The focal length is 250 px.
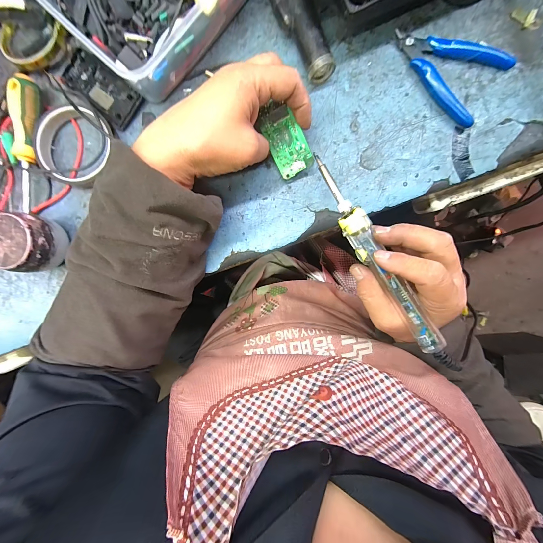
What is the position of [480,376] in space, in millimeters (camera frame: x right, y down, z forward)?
(236, 119, 281)

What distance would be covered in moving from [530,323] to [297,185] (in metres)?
1.34

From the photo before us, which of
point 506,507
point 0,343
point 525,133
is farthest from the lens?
point 0,343

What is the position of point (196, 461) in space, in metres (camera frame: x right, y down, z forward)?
(-0.050, 0.127, 0.167)

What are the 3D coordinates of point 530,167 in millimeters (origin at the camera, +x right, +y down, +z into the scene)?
(311, -125, 298)

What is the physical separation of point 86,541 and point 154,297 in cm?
16.4

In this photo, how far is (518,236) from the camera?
43.86 inches

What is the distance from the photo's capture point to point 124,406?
22.7cm

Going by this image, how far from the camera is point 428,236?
20.6cm

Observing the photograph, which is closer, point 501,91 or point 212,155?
point 212,155

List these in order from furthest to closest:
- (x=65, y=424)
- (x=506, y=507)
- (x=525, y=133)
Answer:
(x=525, y=133) → (x=65, y=424) → (x=506, y=507)

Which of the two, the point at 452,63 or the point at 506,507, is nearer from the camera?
the point at 506,507

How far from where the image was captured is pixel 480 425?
19.3 centimetres

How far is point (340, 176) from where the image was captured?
0.919ft

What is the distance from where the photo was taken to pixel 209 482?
0.518 ft

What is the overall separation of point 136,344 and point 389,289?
0.25m

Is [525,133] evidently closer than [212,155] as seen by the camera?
No

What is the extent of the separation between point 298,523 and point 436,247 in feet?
0.69

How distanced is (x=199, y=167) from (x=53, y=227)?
194 mm

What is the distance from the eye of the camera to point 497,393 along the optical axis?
11.33 inches

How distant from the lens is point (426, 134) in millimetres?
274

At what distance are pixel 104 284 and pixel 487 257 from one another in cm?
136.4

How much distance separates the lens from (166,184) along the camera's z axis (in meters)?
0.19
